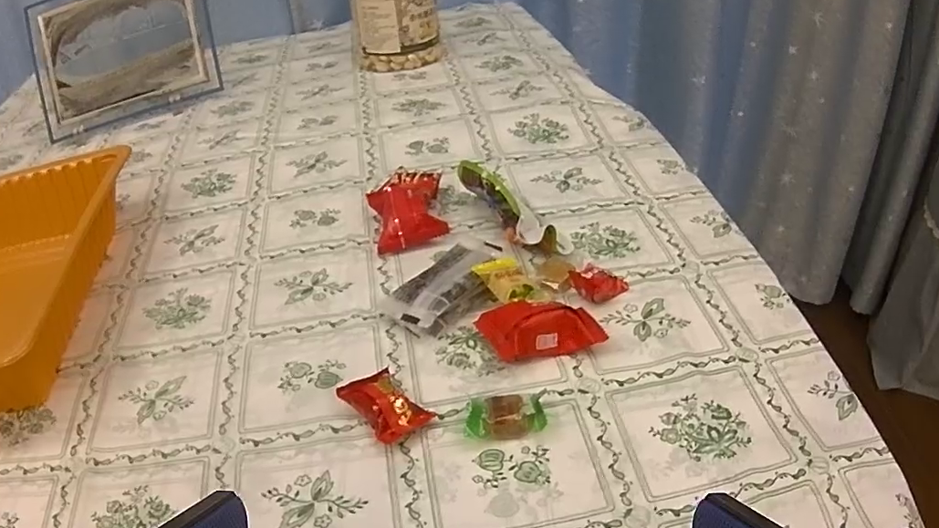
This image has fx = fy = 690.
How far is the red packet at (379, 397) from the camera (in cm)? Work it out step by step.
Actual span: about 4.0 cm
Opposite edges: (362, 378), (411, 432)
Span in the image = sqrt((411 - 362)^2 + (432 - 378)^2) = 73 px
Depth = focal length * actual span / span in the image = 690 * 4.0 / 73 = 37.8 cm
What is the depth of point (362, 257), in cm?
47.9
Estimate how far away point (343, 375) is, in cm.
39.5
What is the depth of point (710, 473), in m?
0.324
